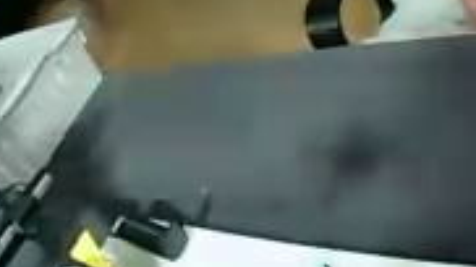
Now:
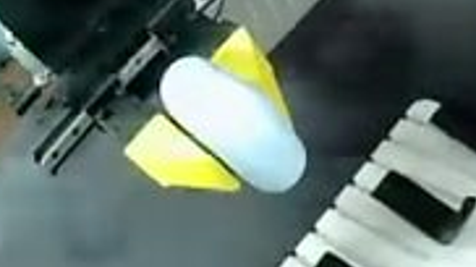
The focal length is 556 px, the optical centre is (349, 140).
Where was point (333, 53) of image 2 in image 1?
[67, 189]
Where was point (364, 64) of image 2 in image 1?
[89, 194]
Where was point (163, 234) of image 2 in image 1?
out of view
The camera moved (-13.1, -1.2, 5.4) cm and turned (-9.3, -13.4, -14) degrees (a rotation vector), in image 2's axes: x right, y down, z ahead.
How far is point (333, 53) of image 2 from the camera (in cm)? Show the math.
In image 1: (67, 189)
Lens distortion: too large to triangulate
Estimated depth ~ 47.1 cm
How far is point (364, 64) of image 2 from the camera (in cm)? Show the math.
In image 1: (89, 194)
Lens distortion: too large to triangulate
Estimated depth ~ 44.7 cm
